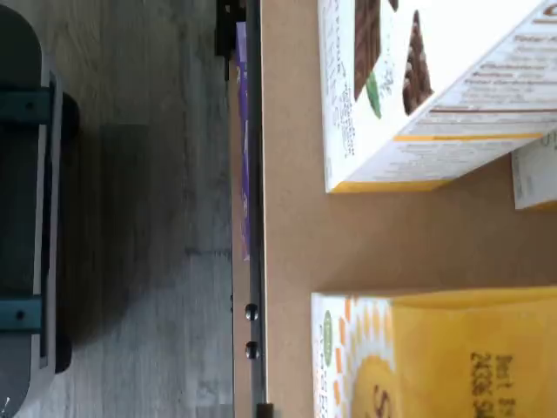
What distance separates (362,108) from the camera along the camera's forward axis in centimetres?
17.8

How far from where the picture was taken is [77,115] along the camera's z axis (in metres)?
0.86

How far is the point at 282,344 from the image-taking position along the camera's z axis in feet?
0.78

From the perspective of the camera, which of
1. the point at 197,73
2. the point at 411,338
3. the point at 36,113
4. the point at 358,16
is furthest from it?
the point at 197,73

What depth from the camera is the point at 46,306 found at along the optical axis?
0.64 m

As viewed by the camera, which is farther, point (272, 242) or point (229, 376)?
point (229, 376)

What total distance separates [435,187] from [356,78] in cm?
8.6

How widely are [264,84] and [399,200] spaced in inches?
3.40

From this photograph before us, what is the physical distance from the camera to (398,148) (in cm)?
16.8

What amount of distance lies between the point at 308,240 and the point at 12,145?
20.34 inches

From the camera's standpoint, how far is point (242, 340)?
34.15 inches

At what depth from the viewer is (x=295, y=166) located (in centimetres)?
25.0

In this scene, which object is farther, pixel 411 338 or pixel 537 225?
pixel 537 225

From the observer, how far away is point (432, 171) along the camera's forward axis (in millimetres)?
210

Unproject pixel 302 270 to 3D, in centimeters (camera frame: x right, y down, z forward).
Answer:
(0.8, 2.4, 24.3)

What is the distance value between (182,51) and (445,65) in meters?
0.97

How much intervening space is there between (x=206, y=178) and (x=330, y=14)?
30.38 inches

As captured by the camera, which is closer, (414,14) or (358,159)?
(414,14)

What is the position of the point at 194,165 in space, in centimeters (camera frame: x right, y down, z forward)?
(-17.1, -10.0, 97.7)

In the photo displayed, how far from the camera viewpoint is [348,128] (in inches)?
7.86

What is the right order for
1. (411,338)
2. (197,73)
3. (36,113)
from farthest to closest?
(197,73), (36,113), (411,338)

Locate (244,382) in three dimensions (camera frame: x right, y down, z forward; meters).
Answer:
(-0.067, 0.268, 0.860)

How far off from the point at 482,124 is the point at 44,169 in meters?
0.60
